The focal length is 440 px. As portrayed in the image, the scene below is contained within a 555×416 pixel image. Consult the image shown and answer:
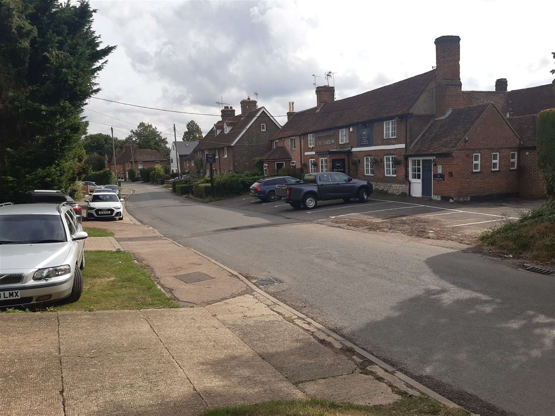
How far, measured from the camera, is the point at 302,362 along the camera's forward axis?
17.9 ft

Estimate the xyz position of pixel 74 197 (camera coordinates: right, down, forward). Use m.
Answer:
(-14.06, -0.74, 30.28)

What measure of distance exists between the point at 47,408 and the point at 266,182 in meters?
25.8

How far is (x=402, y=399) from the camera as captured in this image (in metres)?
4.45

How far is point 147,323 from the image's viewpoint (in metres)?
6.48

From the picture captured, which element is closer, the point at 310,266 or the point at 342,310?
the point at 342,310

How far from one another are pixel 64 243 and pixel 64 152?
1064 centimetres

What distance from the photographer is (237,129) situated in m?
49.5

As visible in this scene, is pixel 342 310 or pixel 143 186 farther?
pixel 143 186

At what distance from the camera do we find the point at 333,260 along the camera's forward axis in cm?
1109

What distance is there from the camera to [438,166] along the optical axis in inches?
899

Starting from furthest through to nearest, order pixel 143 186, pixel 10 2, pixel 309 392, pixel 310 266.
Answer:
pixel 143 186 > pixel 10 2 > pixel 310 266 > pixel 309 392

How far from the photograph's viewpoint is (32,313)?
20.8ft

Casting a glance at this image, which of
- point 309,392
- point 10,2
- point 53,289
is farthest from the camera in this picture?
point 10,2

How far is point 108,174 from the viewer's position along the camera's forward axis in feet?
205

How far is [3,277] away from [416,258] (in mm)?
8773

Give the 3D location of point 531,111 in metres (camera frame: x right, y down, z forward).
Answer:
(16.73, -6.38, 28.70)

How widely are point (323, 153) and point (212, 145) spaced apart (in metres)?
24.2

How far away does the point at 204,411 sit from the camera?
3918mm

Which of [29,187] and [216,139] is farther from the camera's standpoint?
[216,139]

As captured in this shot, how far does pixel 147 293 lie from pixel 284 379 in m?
4.29

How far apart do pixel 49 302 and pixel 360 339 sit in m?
5.04

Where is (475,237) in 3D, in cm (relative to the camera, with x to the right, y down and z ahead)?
(600, 90, 1320)
